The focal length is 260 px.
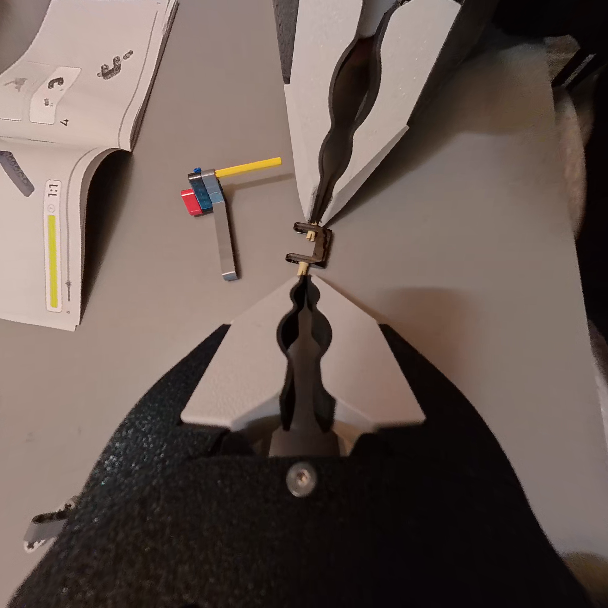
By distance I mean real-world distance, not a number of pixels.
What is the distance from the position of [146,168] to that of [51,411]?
0.163 metres

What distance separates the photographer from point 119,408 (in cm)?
14.7

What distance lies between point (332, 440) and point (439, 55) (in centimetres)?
18.5

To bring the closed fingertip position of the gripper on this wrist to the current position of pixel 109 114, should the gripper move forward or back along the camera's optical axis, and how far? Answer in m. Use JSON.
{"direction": "forward", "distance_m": 0.027}

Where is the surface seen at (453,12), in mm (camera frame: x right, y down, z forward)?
(59, -115, 101)

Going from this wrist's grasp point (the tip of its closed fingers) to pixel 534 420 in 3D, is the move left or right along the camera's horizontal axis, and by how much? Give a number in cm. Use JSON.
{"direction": "right", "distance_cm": 11.9}

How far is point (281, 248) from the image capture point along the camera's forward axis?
0.159 metres

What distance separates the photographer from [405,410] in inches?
2.63

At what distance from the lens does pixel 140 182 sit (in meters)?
0.174

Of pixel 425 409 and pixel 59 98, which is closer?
pixel 425 409

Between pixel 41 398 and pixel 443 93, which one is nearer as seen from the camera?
pixel 41 398

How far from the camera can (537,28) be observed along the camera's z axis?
17.0 cm

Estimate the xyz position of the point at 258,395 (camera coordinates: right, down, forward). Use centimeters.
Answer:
(-1.3, 2.5, 7.1)

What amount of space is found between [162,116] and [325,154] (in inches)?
4.81

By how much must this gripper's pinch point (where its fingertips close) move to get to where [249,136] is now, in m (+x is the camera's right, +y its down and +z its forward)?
(-0.038, -0.101, 0.023)

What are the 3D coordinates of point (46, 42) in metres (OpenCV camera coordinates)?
(-0.203, -0.206, 0.201)

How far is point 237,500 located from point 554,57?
3.753 feet

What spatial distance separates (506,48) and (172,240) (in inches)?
10.30

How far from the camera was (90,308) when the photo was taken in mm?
159

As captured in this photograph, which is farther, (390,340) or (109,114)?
(109,114)

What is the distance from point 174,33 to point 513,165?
26.6cm

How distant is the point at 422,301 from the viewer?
5.82 inches

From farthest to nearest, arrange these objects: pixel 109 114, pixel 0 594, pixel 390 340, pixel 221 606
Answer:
1. pixel 109 114
2. pixel 0 594
3. pixel 390 340
4. pixel 221 606

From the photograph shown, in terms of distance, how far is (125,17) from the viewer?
0.201m

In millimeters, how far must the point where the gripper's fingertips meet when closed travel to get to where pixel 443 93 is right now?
160

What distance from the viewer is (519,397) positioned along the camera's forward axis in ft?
0.442

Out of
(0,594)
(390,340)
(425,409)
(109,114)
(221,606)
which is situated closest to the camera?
(221,606)
